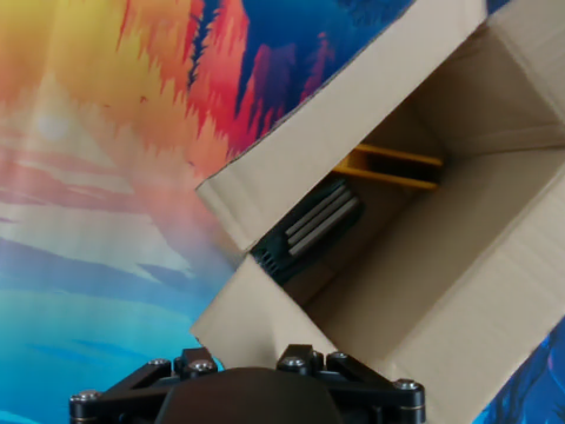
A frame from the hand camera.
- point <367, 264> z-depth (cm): 42.9
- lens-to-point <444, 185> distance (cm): 45.6
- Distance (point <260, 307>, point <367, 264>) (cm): 16.3
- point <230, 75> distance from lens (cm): 42.3
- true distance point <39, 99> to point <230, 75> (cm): 14.4
